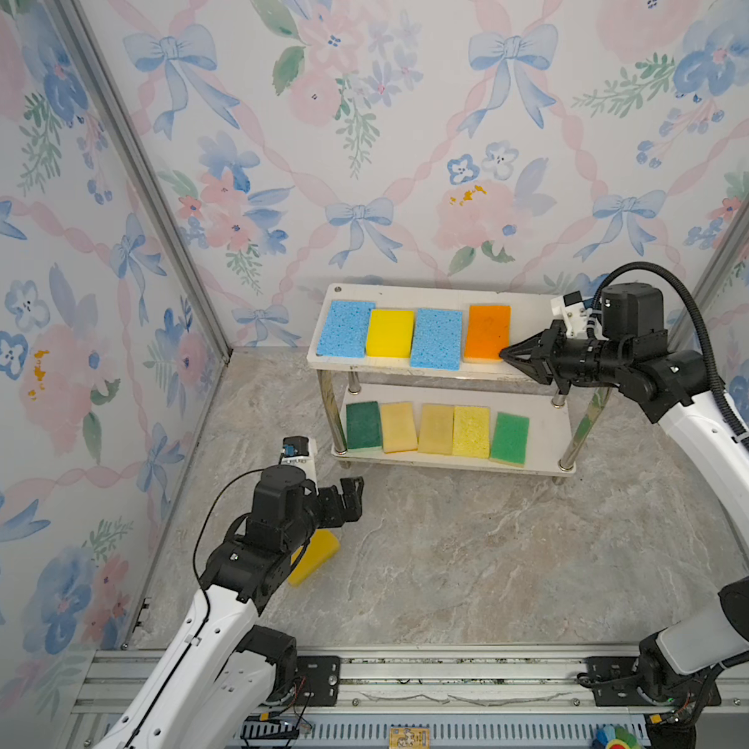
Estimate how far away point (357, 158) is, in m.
0.896
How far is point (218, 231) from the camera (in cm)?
99.9
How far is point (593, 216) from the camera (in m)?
0.985
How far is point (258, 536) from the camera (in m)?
0.588
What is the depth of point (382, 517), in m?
0.938
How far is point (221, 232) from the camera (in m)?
1.000
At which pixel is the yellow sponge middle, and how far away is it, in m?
(435, 437), 0.965 m
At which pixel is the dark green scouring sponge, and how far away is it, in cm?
(362, 417), 99.4 cm
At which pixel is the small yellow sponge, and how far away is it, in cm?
(389, 335), 74.5 cm
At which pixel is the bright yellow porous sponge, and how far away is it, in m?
(470, 425), 0.983 m
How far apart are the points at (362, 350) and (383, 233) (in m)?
0.406
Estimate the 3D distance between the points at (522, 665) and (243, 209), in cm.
101.4
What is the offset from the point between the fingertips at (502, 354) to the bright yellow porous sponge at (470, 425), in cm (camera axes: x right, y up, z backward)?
-1.9, -12.6, -26.5
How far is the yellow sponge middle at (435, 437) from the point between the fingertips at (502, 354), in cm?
30.3
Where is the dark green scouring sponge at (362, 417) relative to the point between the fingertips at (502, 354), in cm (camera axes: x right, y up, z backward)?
-24.9, -10.9, -27.7
